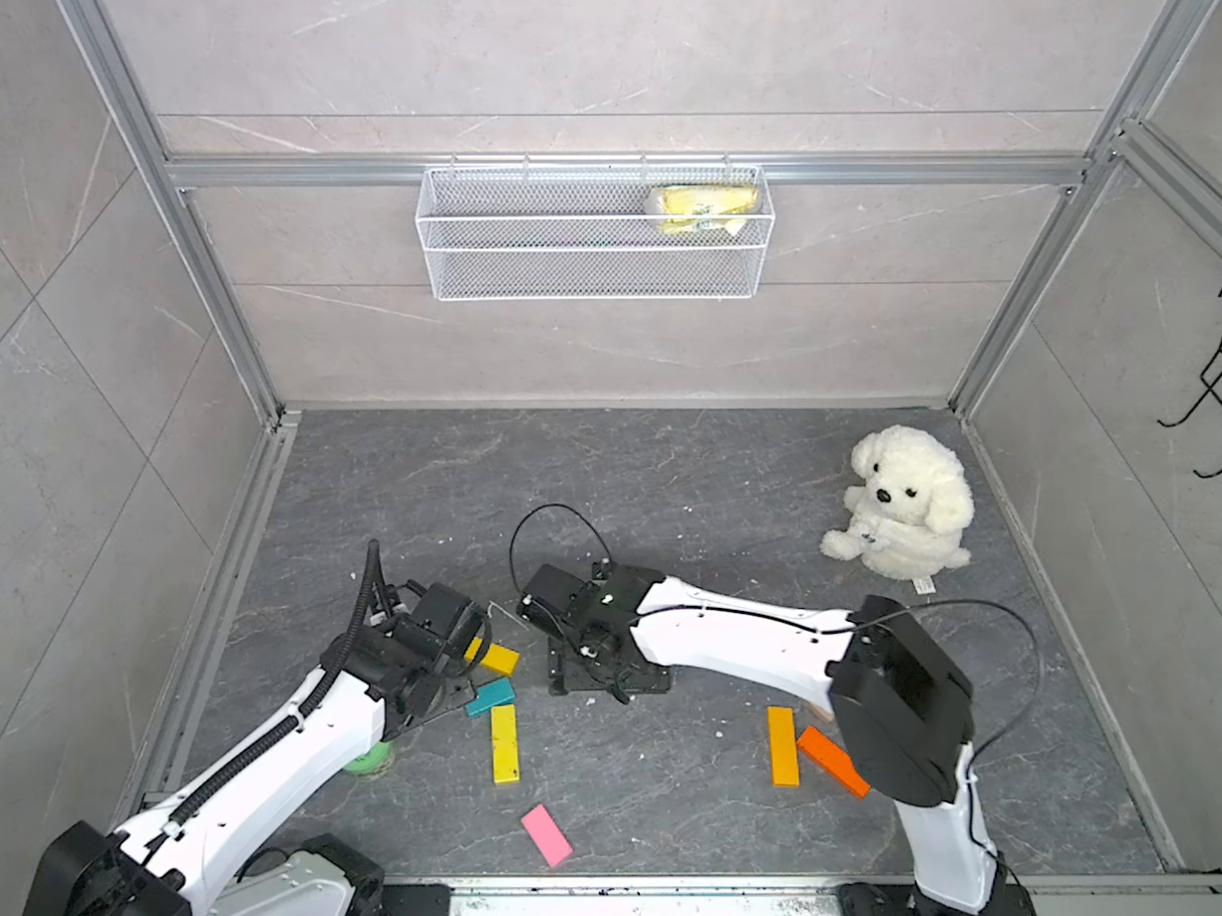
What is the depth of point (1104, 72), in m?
0.862
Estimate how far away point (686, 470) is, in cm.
114.7
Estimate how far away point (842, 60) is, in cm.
84.4
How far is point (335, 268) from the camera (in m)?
1.066
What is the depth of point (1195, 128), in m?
0.815
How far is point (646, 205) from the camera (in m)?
0.891
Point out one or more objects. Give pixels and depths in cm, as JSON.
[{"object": "lime yellow long block", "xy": [504, 737], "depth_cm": 87.5}, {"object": "white wire basket", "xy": [645, 233], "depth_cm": 91.1}, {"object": "green lid jar", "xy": [379, 756], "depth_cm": 82.9}, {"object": "white plush dog", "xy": [911, 514], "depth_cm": 91.5}, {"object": "pink block", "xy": [557, 848], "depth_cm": 79.3}, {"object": "teal block", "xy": [499, 694], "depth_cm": 91.1}]
